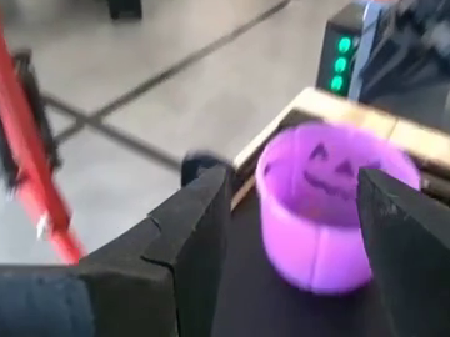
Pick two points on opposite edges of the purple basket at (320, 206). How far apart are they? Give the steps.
Physical size ≈ 20.6 cm
Edge pixels: (282, 278), (362, 128)
Size in pixels = sqrt((362 - 282)^2 + (278 - 128)^2) = 170 px
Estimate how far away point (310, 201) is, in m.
0.56
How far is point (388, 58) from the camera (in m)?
0.37
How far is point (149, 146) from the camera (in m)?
2.02
